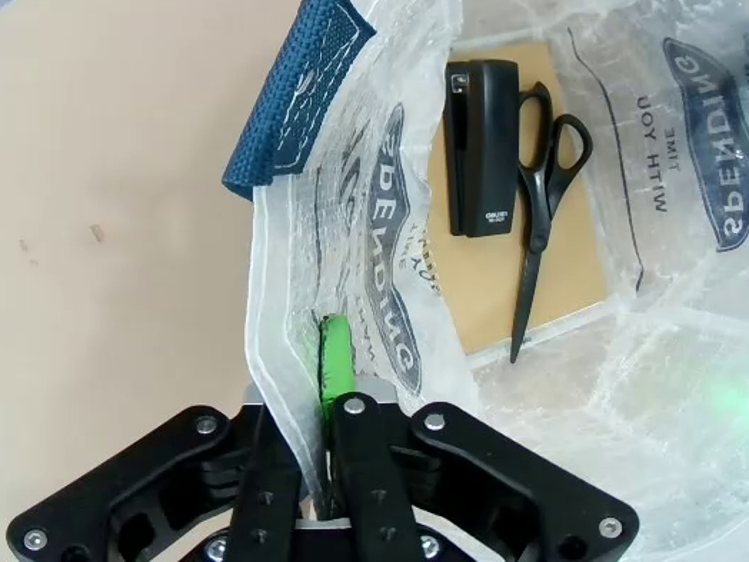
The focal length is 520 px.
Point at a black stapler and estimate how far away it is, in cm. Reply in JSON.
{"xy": [483, 97], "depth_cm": 30.1}
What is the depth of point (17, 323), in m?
0.324
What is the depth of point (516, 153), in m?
0.310
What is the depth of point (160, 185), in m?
0.333
